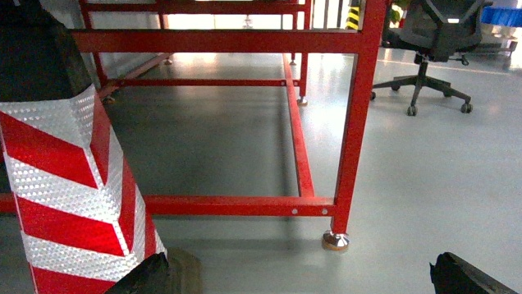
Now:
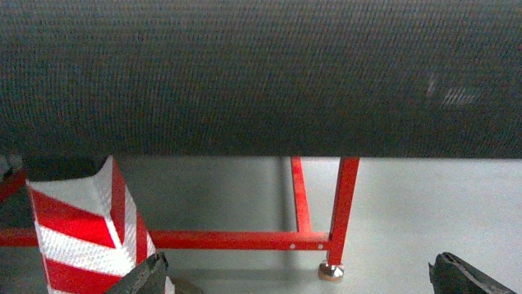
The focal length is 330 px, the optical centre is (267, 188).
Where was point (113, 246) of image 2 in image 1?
[94, 186]
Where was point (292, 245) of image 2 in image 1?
[294, 211]
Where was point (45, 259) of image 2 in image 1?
[17, 198]
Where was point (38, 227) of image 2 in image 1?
[8, 160]
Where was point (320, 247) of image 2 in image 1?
[324, 213]
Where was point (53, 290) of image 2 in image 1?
[27, 236]
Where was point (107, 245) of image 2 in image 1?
[87, 184]
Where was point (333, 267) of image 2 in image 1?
[338, 236]
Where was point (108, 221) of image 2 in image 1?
[88, 155]
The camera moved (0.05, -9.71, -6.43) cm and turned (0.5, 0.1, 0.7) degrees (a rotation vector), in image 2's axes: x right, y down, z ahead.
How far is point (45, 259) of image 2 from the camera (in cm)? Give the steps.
Match in image 1: (17, 198)
Lens distortion: small
Corrected for the turn = (17, 198) rotated by (-0.5, -0.1, -0.7) degrees = (16, 204)
Parallax in y = 204 − 259 = -55 px
Pixels from centre = 204 − 188 = 16 px
Depth = (focal length × move down − pixels from centre × move ahead) ÷ parallax = (330 × (-9.71) − 16 × (-6.43)) ÷ (-55) = (-3204.3 − (-102.88)) ÷ (-55) = -3101.42 ÷ (-55) = 56.4 cm
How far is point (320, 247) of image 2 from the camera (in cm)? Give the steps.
Match in image 1: (324, 213)
Lens distortion: small
Corrected for the turn = (324, 213) rotated by (-0.5, -0.1, -0.7) degrees = (324, 215)
Parallax in y = 215 − 247 = -32 px
Pixels from centre = 215 − 188 = 27 px
Depth = (focal length × move down − pixels from centre × move ahead) ÷ parallax = (330 × (-9.71) − 27 × (-6.43)) ÷ (-32) = (-3204.3 − (-173.61)) ÷ (-32) = -3030.69 ÷ (-32) = 94.7 cm
